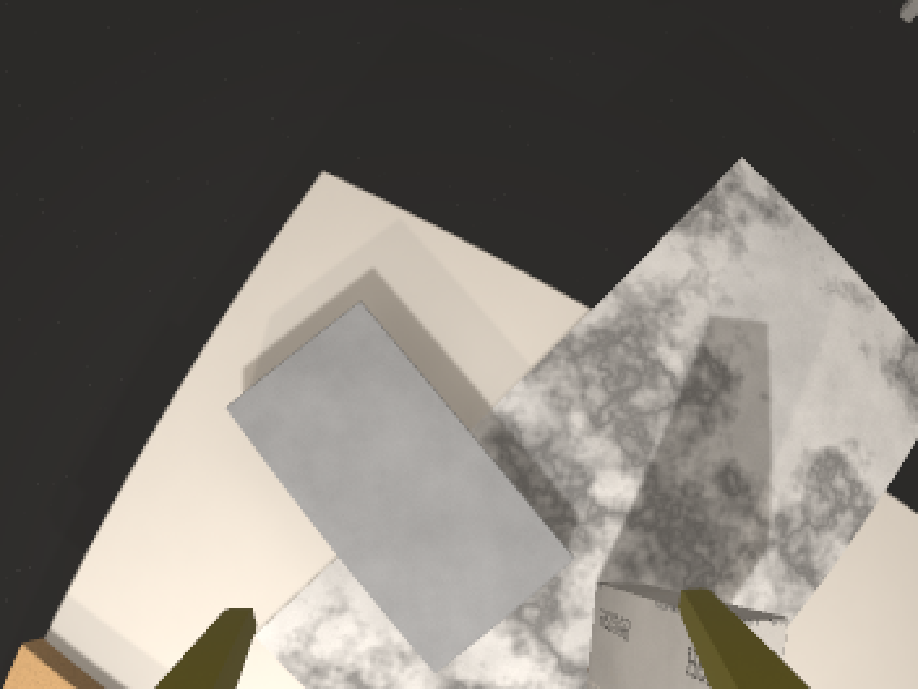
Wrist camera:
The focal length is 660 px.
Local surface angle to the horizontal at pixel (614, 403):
0°
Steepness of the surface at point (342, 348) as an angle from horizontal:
0°
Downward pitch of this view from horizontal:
74°
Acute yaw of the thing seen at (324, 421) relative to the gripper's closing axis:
53°
